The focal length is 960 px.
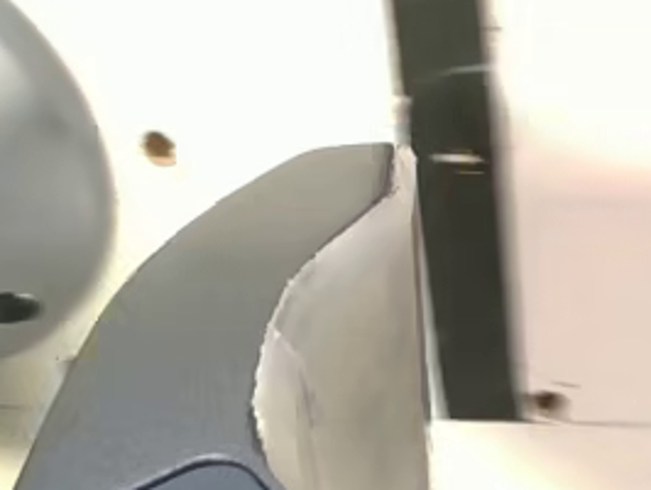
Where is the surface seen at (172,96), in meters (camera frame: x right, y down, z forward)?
(-0.031, -0.030, 0.198)

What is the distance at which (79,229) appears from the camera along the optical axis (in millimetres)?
210

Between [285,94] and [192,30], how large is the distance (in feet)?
0.071

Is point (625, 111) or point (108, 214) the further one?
point (108, 214)

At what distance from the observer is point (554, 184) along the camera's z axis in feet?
0.619

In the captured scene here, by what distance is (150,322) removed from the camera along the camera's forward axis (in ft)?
0.293

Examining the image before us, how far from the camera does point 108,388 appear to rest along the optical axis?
0.273ft

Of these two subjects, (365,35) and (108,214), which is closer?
(365,35)

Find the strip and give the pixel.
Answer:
(436,25)

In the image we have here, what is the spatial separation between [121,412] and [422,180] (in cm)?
12.3

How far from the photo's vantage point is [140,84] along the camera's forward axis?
0.651 ft

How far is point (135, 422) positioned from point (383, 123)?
12.1cm

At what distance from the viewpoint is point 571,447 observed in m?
0.223

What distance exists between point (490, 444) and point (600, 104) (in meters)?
0.091

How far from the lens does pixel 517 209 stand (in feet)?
0.635

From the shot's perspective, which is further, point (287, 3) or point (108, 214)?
point (108, 214)

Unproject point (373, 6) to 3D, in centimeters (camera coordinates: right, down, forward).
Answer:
(0.9, -4.5, 17.8)

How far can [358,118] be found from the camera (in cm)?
19.1
